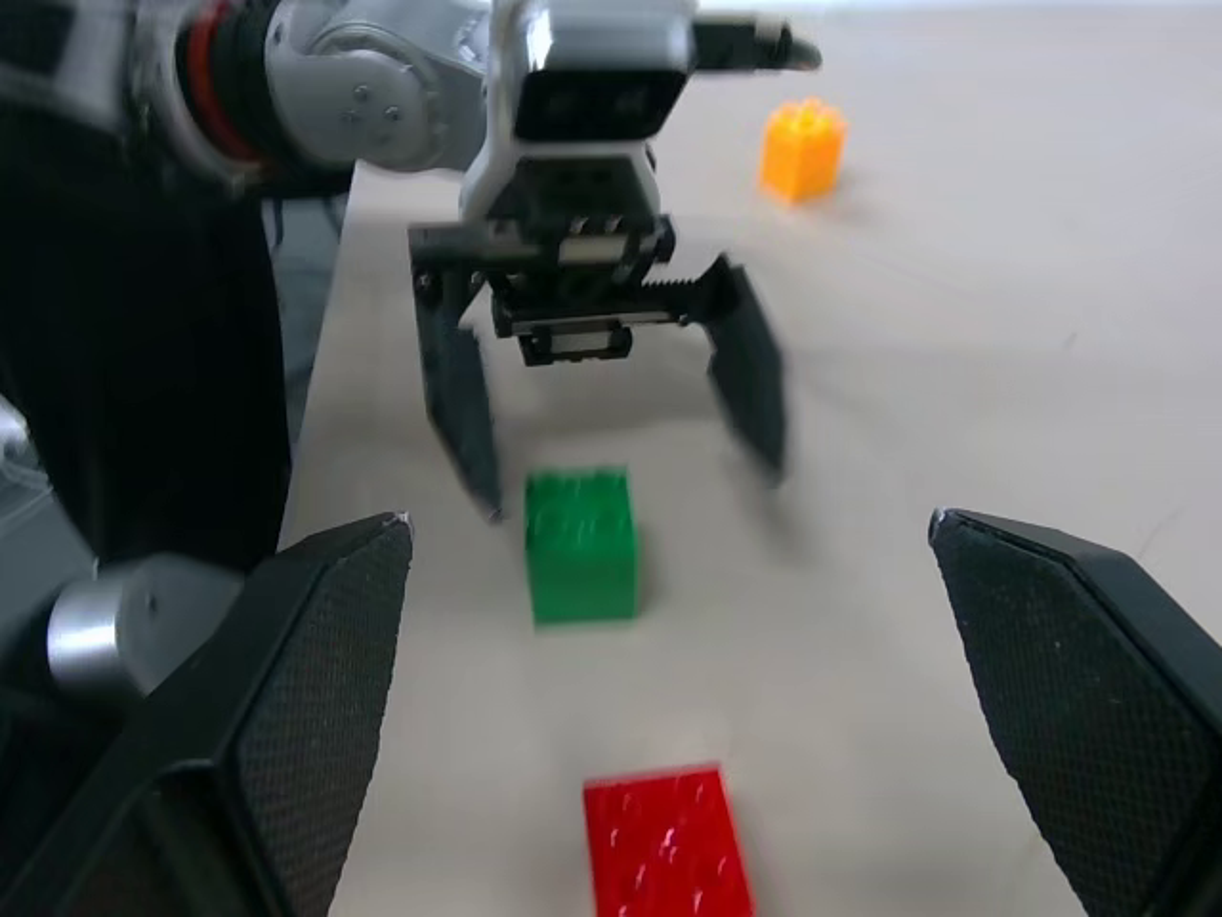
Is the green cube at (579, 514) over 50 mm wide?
no
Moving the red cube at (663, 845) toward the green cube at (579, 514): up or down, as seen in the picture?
up
